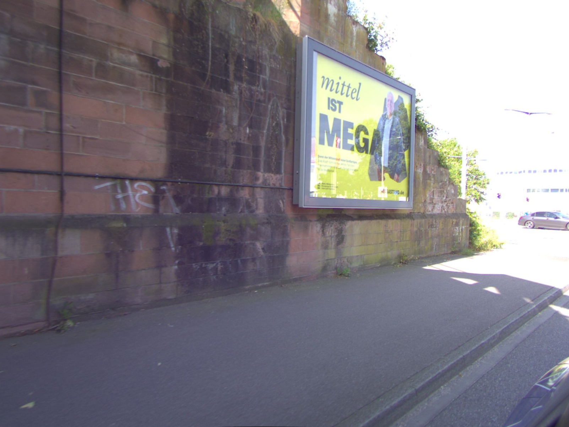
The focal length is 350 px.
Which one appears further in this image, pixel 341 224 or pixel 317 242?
pixel 341 224

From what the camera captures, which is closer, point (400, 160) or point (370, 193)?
point (370, 193)

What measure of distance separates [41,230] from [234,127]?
2.91m

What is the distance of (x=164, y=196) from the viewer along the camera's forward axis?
461cm

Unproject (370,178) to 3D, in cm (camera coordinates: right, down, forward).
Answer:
(180, -72, 755)

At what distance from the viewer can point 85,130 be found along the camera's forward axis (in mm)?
3912

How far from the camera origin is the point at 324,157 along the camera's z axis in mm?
6439

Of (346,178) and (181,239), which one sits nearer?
(181,239)

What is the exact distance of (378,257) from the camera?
8135 mm

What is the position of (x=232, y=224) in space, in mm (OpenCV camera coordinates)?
(-791, 161, 5287)

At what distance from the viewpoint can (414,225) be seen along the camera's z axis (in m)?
9.32

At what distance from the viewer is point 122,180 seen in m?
4.20

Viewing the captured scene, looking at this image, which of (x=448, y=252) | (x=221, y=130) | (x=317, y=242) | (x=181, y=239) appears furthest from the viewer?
(x=448, y=252)

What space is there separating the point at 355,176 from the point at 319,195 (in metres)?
1.17

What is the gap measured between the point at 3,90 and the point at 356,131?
5679mm

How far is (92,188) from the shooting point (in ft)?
13.1

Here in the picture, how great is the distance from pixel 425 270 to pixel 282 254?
12.0 ft

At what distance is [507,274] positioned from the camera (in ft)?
26.0

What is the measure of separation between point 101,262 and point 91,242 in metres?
0.26

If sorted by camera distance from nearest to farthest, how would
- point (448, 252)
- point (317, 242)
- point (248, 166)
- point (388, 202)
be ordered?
point (248, 166) → point (317, 242) → point (388, 202) → point (448, 252)

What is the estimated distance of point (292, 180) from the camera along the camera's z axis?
629cm

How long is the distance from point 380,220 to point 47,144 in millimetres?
6606

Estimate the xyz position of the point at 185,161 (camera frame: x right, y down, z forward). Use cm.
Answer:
(-137, -69, 479)
